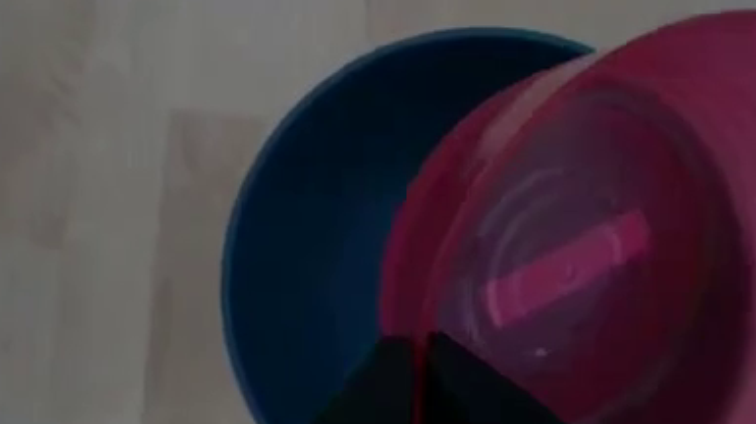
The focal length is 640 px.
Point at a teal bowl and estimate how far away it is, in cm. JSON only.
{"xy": [303, 281], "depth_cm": 20.4}
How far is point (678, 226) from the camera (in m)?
0.147
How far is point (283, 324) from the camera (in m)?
0.193
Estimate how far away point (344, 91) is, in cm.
18.4
